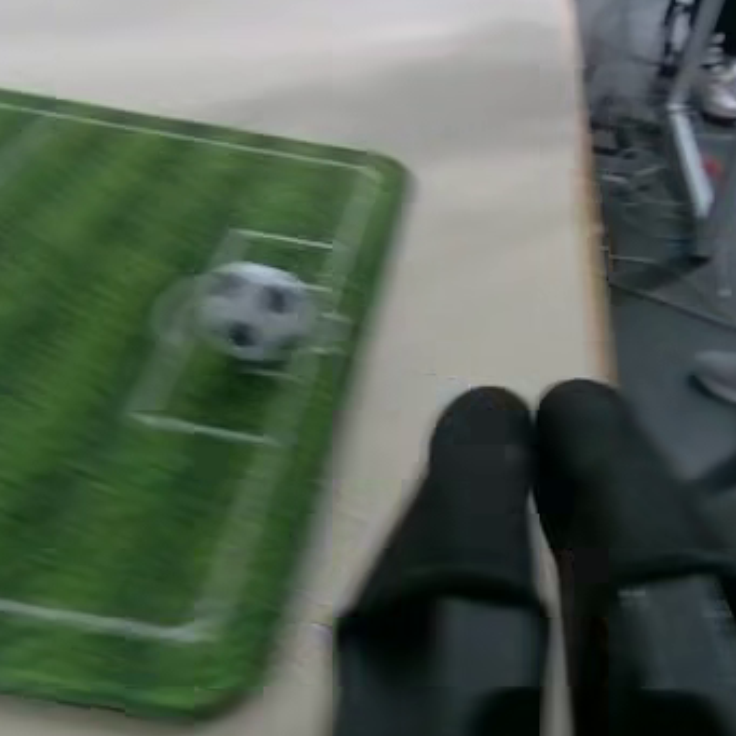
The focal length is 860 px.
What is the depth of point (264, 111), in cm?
29.8
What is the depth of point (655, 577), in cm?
7.1
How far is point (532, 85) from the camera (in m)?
0.350
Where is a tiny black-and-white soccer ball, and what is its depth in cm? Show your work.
Location: (257, 309)
Opposite edges: (197, 314), (314, 314)
Apparent size = 314 - 197 = 117 px
True size ≈ 2.7 cm
Depth = focal length * true size / apparent size = 860 * 2.7 / 117 = 19.8 cm
